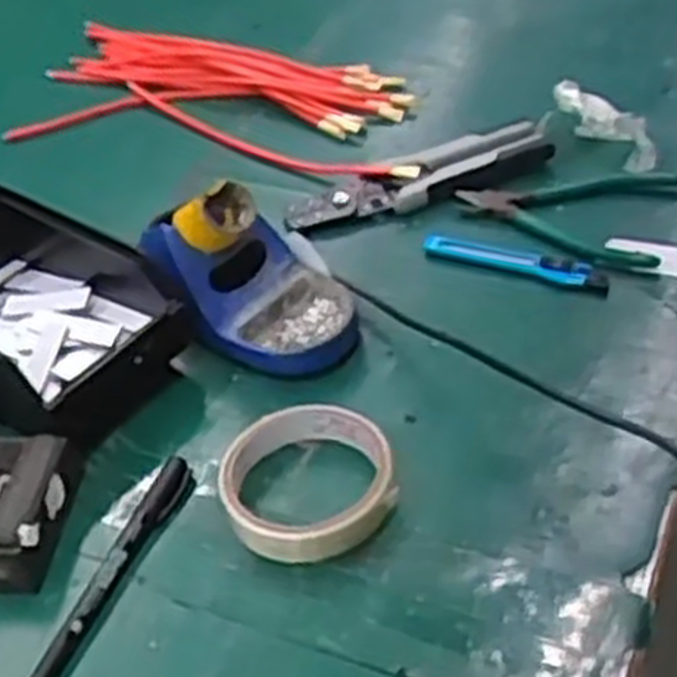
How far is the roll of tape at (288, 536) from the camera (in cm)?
57.9
